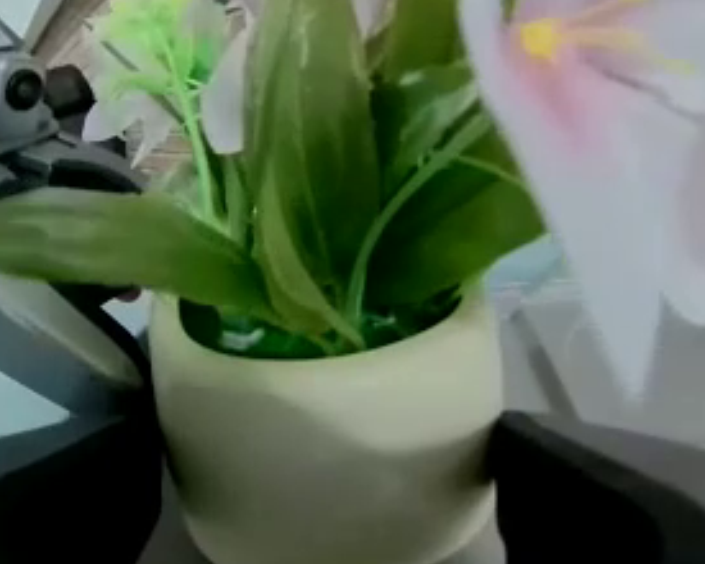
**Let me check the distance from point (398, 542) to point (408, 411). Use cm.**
About 3.1 centimetres.

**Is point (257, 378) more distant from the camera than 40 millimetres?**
Yes.

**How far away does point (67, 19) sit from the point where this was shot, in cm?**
About 113.1 centimetres.

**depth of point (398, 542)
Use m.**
About 0.072 metres.

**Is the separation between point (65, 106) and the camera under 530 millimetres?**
No.

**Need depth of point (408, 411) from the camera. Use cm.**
About 6.5 centimetres.

